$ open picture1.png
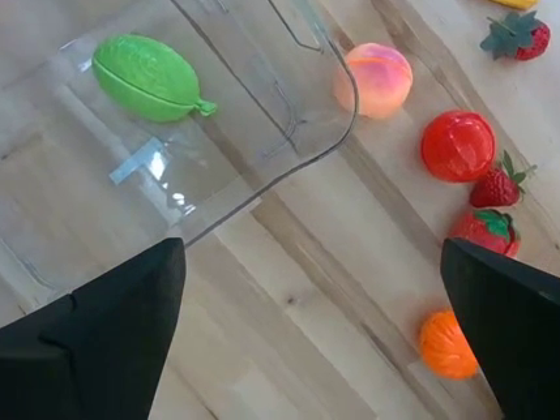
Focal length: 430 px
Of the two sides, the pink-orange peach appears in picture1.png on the right.
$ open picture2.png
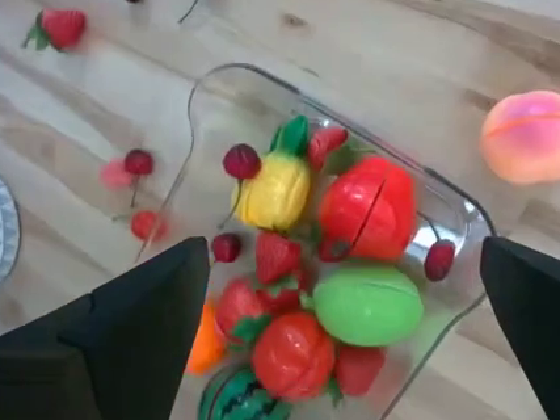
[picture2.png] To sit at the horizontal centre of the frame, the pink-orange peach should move left.
